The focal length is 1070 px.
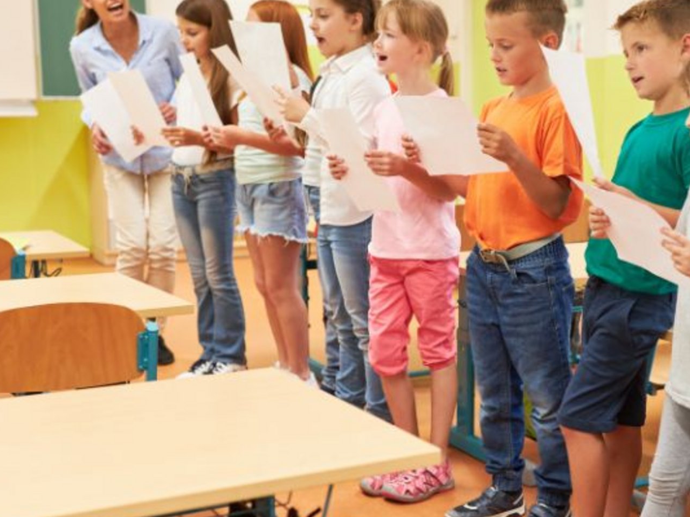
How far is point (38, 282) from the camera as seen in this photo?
296cm

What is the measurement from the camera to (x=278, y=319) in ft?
13.3

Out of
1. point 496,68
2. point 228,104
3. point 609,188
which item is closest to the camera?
point 609,188

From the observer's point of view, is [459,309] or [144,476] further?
[459,309]

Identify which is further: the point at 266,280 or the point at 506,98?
the point at 266,280

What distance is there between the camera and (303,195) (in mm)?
3796

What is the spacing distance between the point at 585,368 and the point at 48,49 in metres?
5.80

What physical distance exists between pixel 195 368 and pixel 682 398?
2696 mm

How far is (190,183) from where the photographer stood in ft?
13.4

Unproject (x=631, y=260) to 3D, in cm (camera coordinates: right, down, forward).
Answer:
(51, 0, 188)

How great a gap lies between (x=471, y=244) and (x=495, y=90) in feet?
13.1

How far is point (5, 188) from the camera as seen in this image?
24.1ft

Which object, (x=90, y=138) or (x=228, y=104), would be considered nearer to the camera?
(x=228, y=104)

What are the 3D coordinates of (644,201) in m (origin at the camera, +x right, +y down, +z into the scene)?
(0.59, -0.11, 2.07)

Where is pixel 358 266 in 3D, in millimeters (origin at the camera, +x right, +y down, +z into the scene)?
(41, 25, 3174)

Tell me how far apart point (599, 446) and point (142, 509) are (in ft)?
4.00

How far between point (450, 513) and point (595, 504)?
1.85 ft

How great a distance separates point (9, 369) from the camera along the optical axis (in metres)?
2.24

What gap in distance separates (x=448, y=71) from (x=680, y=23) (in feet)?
3.15

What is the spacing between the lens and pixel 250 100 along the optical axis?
3676mm

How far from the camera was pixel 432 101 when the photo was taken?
2.41 metres

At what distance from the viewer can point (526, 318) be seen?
7.90 ft

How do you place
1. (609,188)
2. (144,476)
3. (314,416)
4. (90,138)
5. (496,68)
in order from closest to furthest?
(144,476)
(314,416)
(609,188)
(496,68)
(90,138)
